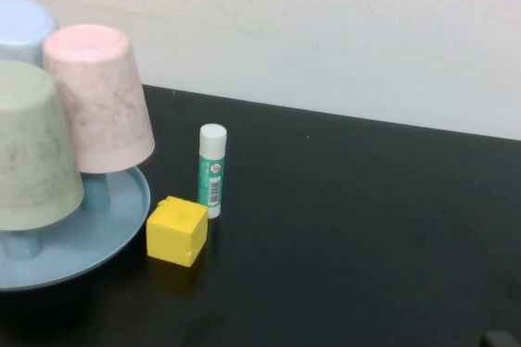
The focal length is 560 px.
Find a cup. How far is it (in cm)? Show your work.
Position in the image: (40, 177)
Edge pixels: (41, 68), (41, 227)
Span in the image = 227 - 68 = 159 px
True span: about 8.1 cm
Depth = focal length * true span / span in the image = 560 * 8.1 / 159 = 28.5 cm
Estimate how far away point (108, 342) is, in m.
0.295
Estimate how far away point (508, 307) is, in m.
0.355
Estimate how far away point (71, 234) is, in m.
0.345
